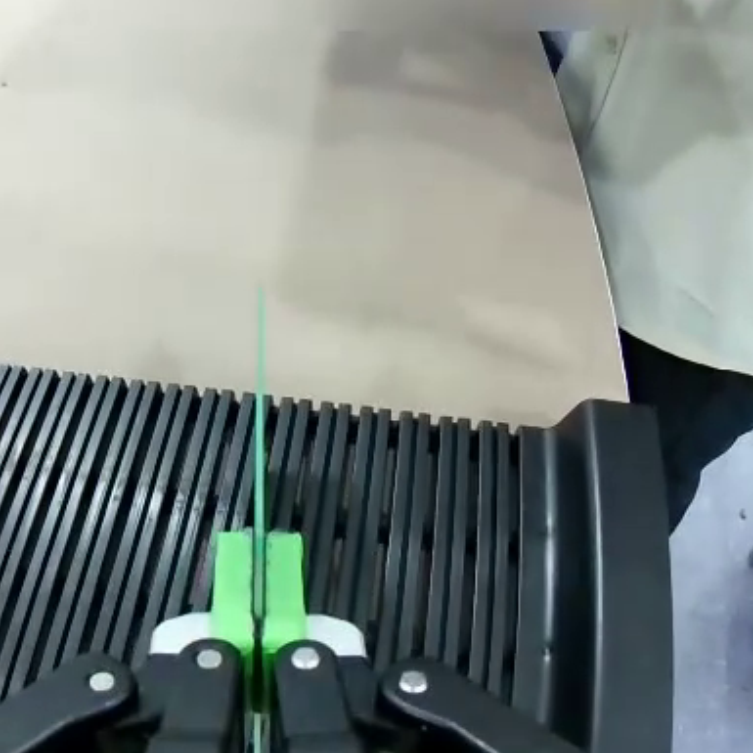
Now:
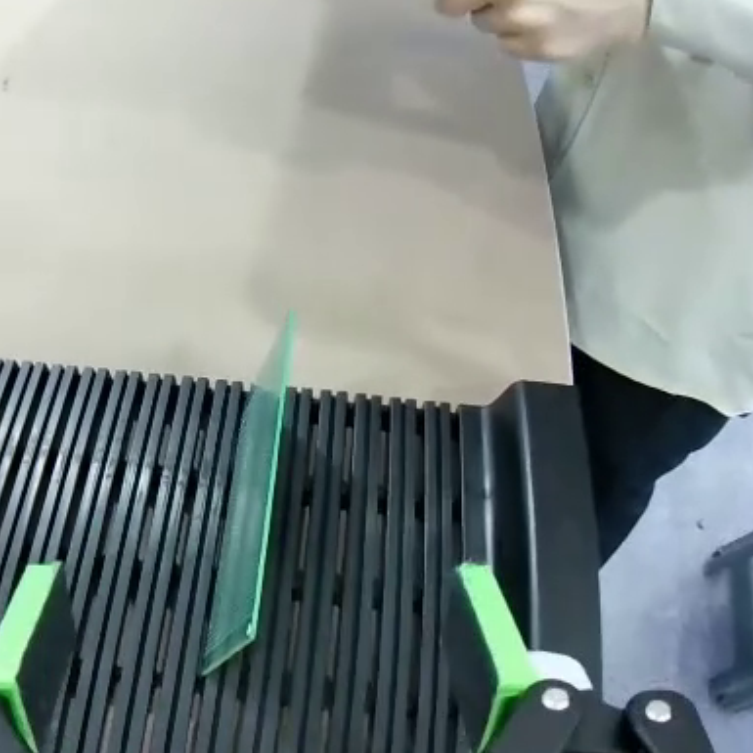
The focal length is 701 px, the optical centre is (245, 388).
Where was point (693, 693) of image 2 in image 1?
[744, 688]
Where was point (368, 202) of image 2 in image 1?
[394, 180]
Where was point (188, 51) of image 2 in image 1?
[195, 40]
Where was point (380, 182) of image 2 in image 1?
[405, 160]
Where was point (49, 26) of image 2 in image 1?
[50, 25]
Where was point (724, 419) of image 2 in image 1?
out of view
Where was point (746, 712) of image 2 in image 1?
out of view
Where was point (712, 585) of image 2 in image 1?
out of view
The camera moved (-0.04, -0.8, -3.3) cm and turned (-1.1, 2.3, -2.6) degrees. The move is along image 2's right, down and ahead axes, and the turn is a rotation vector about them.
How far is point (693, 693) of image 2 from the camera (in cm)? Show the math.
In image 1: (744, 688)
Lens distortion: too large to triangulate
Estimated depth ~ 99.5 cm
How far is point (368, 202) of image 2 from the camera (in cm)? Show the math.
In image 1: (394, 180)
Lens distortion: too large to triangulate
Estimated depth ~ 41.4 cm
